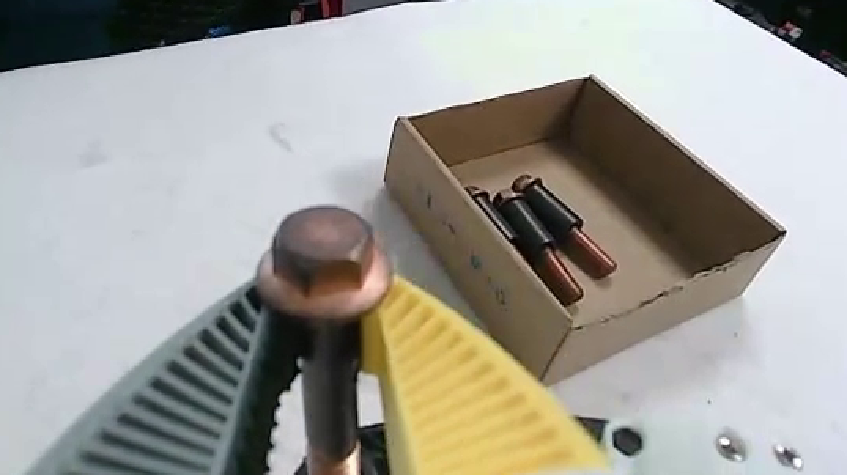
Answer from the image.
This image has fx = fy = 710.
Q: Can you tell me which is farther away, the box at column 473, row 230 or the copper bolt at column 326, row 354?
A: box
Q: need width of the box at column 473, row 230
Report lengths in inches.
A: 6.8
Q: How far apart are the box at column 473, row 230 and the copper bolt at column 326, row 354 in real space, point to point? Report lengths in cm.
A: 24.1
